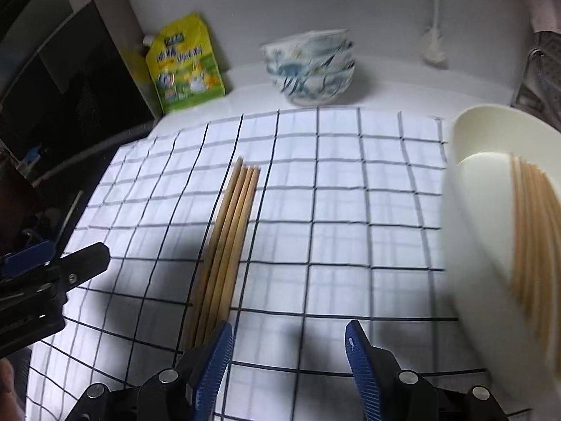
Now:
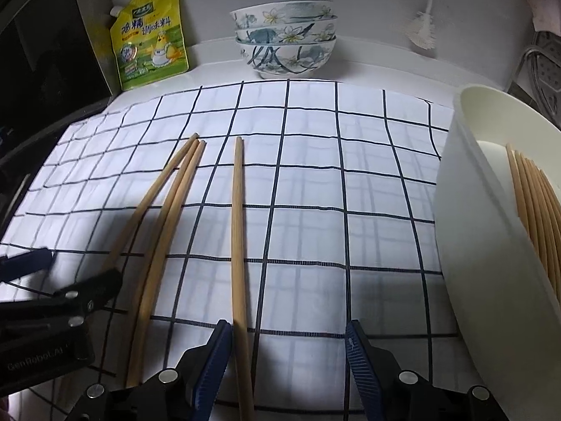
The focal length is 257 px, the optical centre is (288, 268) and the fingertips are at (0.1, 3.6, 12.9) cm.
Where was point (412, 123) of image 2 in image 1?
[426, 140]
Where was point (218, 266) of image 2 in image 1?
[273, 268]
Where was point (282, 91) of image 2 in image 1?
[313, 119]
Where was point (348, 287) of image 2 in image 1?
[371, 284]
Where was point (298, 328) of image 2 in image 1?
[334, 314]
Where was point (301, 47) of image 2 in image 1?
[326, 77]
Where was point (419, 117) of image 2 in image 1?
[432, 134]
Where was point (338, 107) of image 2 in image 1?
[362, 132]
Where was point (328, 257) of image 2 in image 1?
[356, 260]
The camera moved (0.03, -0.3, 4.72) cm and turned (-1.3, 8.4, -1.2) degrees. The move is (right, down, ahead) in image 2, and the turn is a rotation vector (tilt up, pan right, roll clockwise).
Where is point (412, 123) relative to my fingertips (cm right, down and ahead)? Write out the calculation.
Same point in image 1: (426, 140)
Lens distortion: too large to triangulate
Depth ≈ 19.5 cm
Right of the camera ≈ 11.8 cm
Down from the camera ≈ -13.8 cm
Offset = (right, down, depth) − fingertips = (11.8, -13.8, 19.5) − (0.1, 3.6, 12.9) = (11.7, -17.4, 6.6) cm
Would the fingertips close on that exact spot? no
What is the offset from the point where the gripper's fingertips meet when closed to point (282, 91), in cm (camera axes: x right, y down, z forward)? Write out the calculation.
Same point in image 1: (313, 119)
Lens distortion: too large to triangulate
Depth ≈ 20.4 cm
Right of the camera ≈ -0.6 cm
Down from the camera ≈ -17.0 cm
Offset = (right, down, depth) − fingertips = (-0.6, -17.0, 20.4) − (0.1, 3.6, 12.9) = (-0.7, -20.6, 7.5) cm
Would the fingertips close on that exact spot? no
